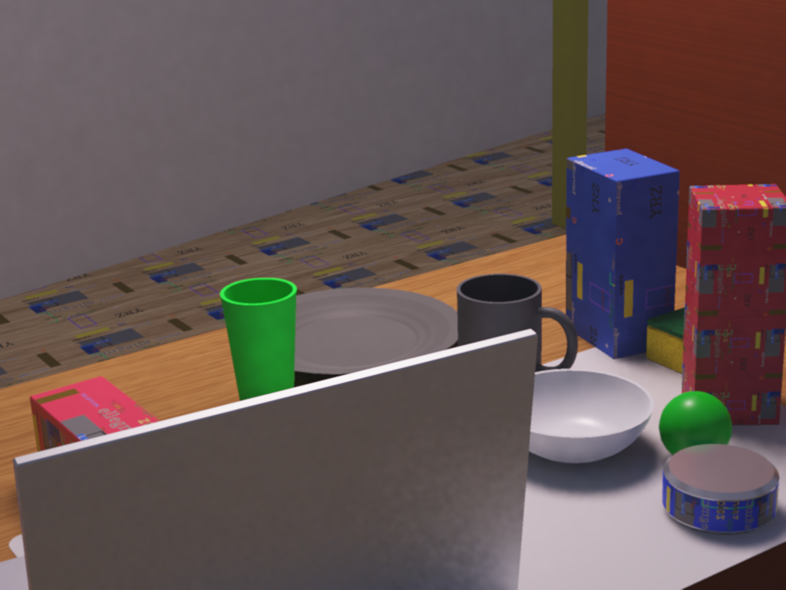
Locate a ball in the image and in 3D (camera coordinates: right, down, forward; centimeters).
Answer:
[694, 422], at (23.6, 10.0, 109.2)

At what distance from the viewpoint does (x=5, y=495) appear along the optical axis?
1.119 metres

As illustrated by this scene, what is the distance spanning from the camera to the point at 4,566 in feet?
3.261

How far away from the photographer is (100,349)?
3.598m

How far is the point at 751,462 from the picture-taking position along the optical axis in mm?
1049

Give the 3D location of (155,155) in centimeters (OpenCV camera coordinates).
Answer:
(-72.1, -42.3, 422.7)

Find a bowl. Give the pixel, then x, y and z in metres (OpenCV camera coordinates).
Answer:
[586, 415], at (0.165, 0.103, 1.192)

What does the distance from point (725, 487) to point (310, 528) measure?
0.343 m

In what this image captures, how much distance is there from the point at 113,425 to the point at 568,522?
0.352 m

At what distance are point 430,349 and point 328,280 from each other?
2694 millimetres

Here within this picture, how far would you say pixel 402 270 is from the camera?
4072mm

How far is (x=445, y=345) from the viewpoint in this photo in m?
1.329

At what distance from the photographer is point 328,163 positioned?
15.543 ft

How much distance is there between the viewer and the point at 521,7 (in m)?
5.246

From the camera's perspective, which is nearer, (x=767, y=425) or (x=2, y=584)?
(x=2, y=584)

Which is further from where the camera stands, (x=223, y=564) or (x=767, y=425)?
(x=767, y=425)

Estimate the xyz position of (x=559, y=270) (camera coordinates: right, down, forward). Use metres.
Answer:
(0.187, -0.028, 1.561)

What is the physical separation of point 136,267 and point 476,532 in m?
3.385

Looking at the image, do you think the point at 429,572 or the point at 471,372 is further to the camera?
the point at 429,572
